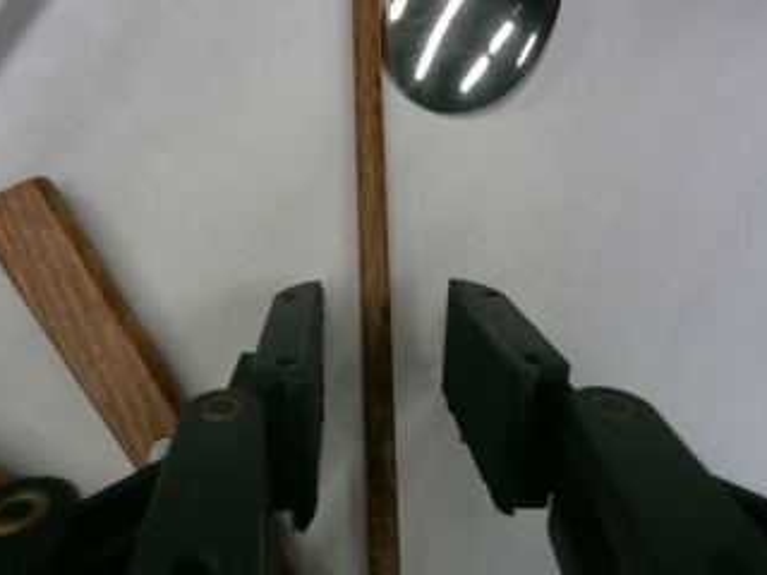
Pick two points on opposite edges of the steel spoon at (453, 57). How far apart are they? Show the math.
Physical size ≈ 3.6 cm
Edges: (384, 57), (538, 57)
Size in the image = 538 - 384 = 154 px
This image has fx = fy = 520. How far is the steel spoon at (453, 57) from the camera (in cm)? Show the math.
Depth = focal length * physical size / size in the image = 520 * 3.6 / 154 = 12.2 cm
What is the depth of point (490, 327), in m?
0.08
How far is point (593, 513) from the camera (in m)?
0.06
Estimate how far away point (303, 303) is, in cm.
8.9
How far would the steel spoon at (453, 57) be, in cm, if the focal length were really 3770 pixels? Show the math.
Depth = focal length * physical size / size in the image = 3770 * 3.6 / 154 = 88.1 cm
